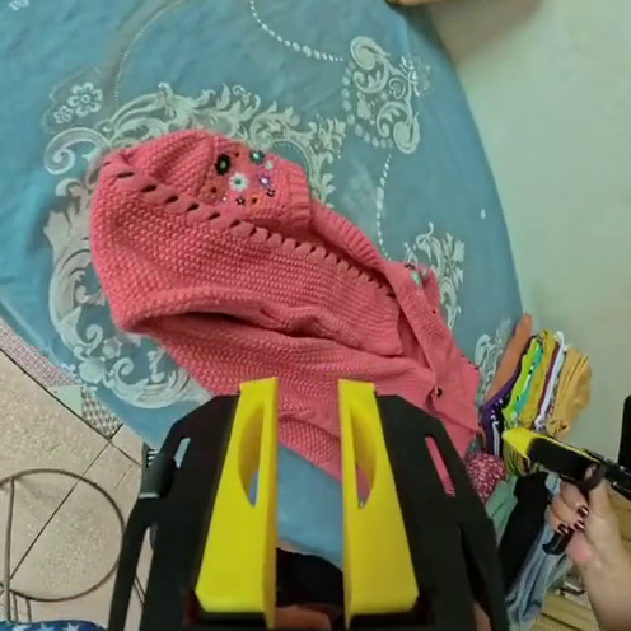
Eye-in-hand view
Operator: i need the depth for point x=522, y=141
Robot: Along the camera's viewing axis, point x=522, y=141 is 32.8 inches out.
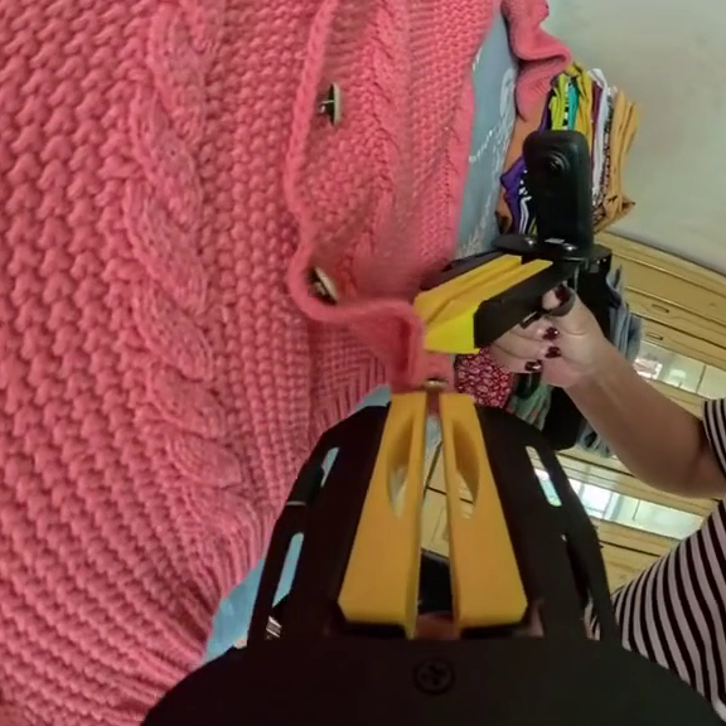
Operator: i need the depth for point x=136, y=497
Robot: Along the camera's viewing axis, point x=136, y=497 is 4.5 inches out.
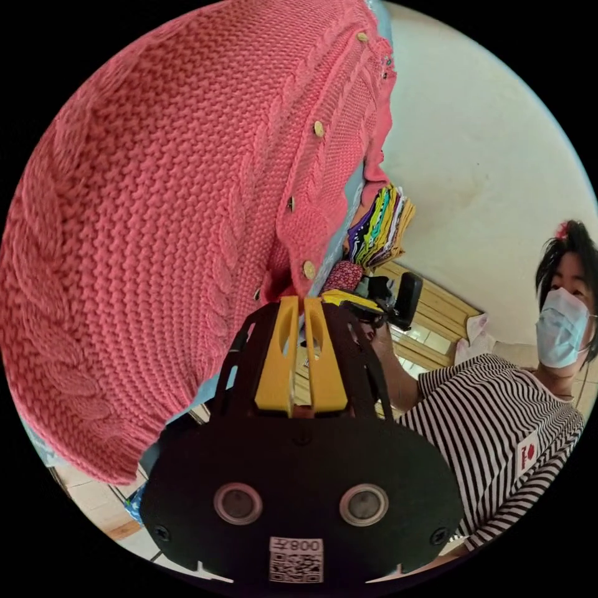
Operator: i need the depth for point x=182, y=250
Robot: Along the camera's viewing axis, point x=182, y=250 is 4.1 inches out.
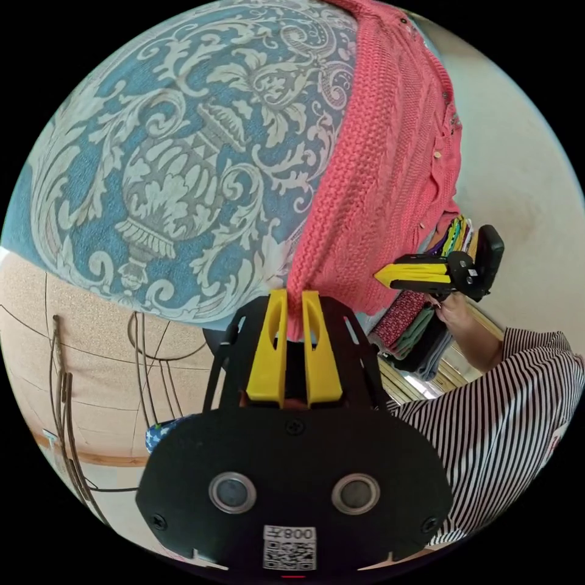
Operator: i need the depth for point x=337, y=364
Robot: Along the camera's viewing axis, point x=337, y=364 is 2.9 inches out.
